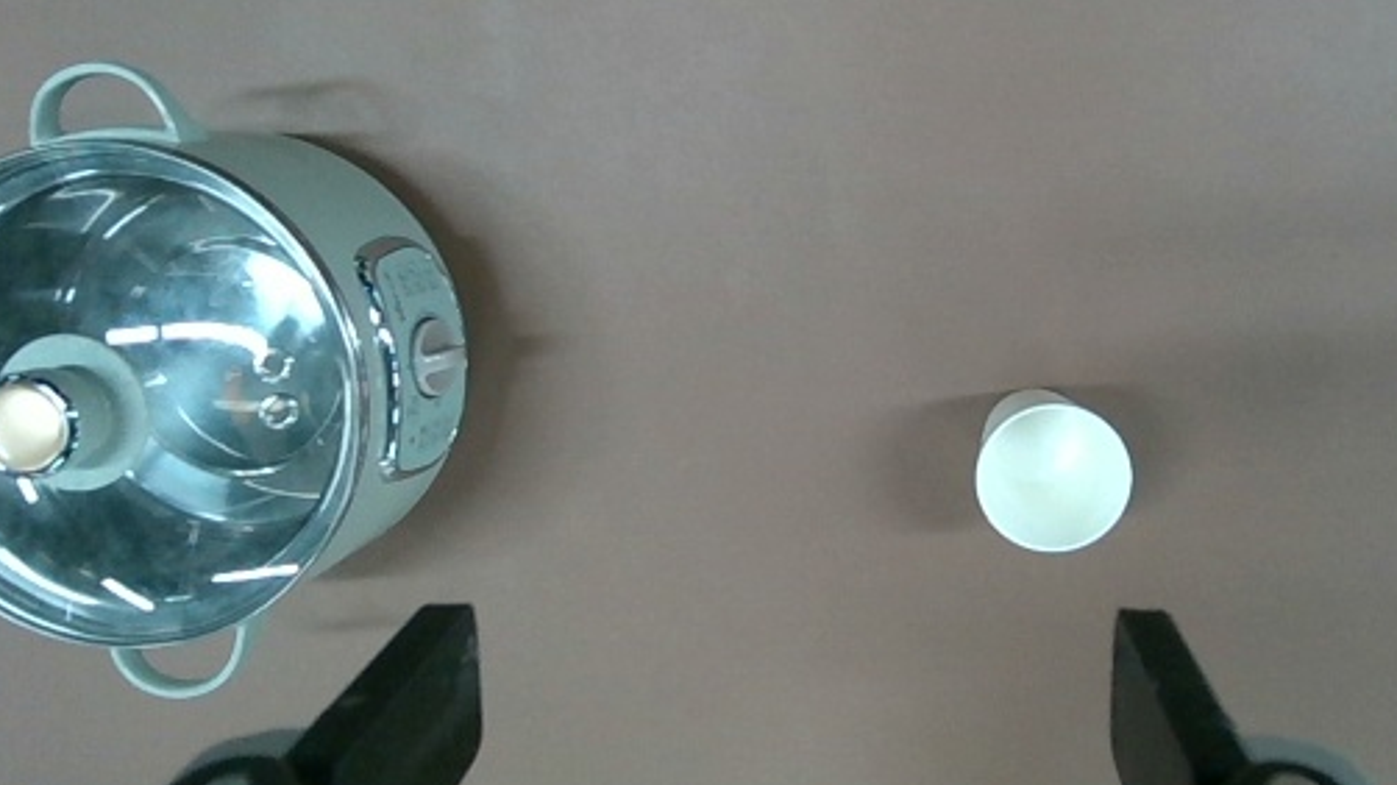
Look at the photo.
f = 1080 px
Does the cup measure wider than 0.2 m across?
no
how far away is the cup from the camera in this shot
~0.540 m
